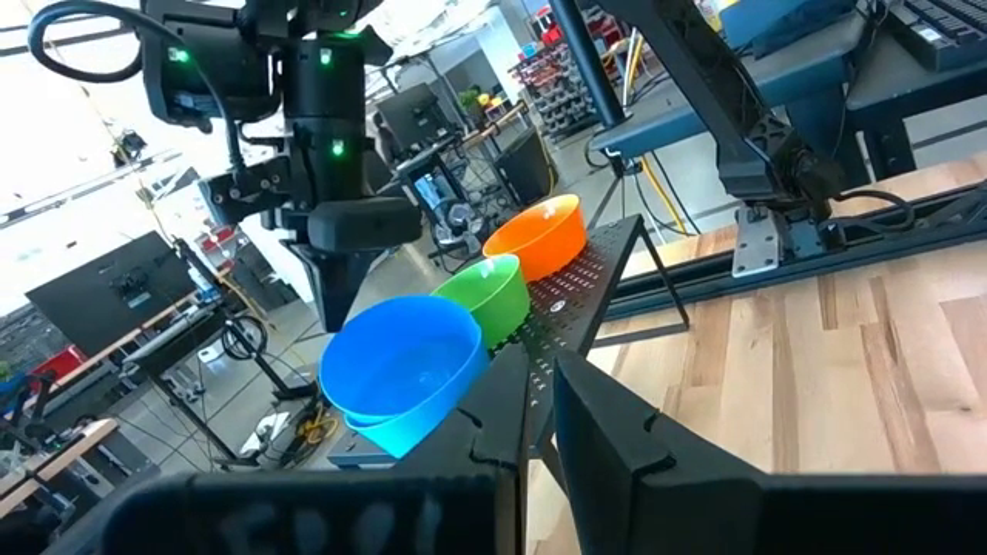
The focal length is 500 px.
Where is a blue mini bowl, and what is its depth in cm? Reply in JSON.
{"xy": [406, 356], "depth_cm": 42.4}
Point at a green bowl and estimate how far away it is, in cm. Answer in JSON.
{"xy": [501, 292], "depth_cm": 43.3}
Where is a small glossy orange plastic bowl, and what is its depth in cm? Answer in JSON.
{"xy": [546, 253], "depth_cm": 51.4}
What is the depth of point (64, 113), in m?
3.971
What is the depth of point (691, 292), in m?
0.619
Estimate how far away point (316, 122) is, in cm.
33.5
